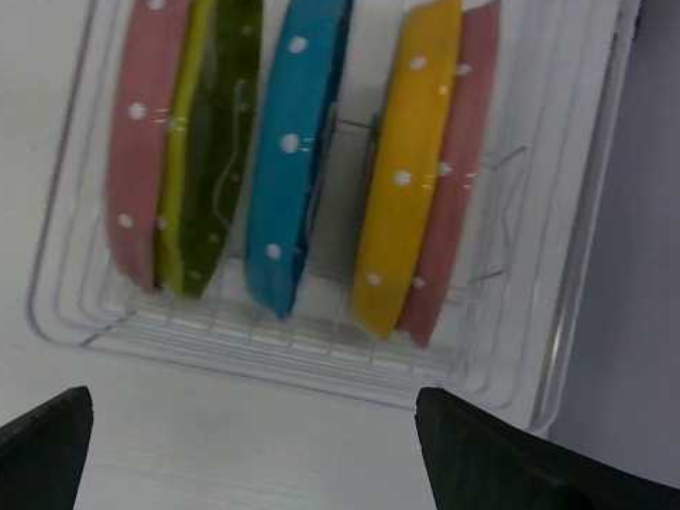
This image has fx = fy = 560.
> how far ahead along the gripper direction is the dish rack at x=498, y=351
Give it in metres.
About 0.182m along the axis.
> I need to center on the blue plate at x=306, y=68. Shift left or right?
My answer: right.
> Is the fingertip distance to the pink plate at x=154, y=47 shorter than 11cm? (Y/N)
N
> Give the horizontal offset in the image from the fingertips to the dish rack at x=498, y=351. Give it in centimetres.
Roughly 19.0cm right.
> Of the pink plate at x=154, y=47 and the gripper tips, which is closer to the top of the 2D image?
The pink plate at x=154, y=47 is nearer the top of the 2D image than the gripper tips.
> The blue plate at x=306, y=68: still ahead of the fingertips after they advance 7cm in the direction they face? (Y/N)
Y
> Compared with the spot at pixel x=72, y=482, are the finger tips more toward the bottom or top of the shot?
The finger tips are nearer the top of the shot than the spot at pixel x=72, y=482.
